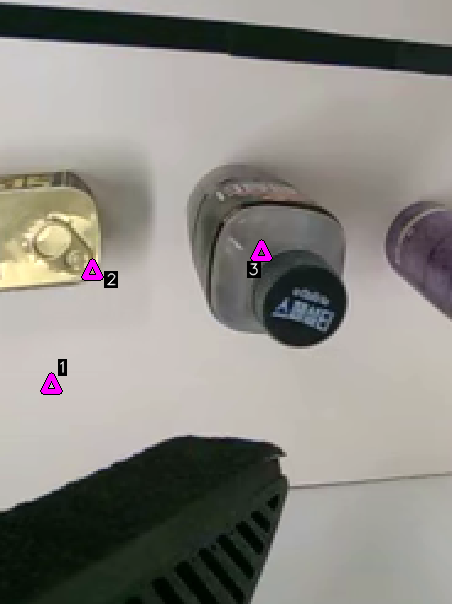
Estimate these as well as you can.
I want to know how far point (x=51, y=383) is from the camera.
488 millimeters
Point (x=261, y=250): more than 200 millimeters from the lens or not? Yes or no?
Yes
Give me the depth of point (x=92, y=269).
415 millimeters
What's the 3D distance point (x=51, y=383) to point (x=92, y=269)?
107 millimeters
